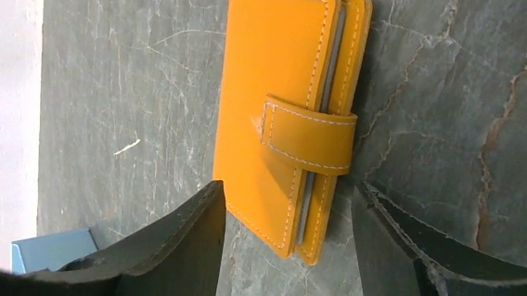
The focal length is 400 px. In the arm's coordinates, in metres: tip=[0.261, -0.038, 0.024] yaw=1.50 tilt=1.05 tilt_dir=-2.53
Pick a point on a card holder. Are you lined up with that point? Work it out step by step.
Card holder: pixel (296, 28)
Spot straight below the gripper: (296, 186)
Gap right in the image ≈ 0.000 m
Gap up in the image ≈ 0.058 m
Image right, in the arm's axes = (cos(yaw), sin(yaw)) = (cos(1.50), sin(1.50)) = (0.071, 0.997)
Image up, in the arm's axes = (-sin(yaw), cos(yaw)) = (-0.997, 0.071)
Move = gap right × image right + gap up × image up = 0.000 × (0.071, 0.997) + 0.058 × (-0.997, 0.071) = (-0.058, 0.004) m
Target = tip + move = (0.261, -0.038) + (-0.058, 0.004) = (0.203, -0.034) m
Distance to move = √((-0.058)² + 0.004²) = 0.058 m
Lined up (within 0.02 m)? 0.058 ≥ 0.02, so no
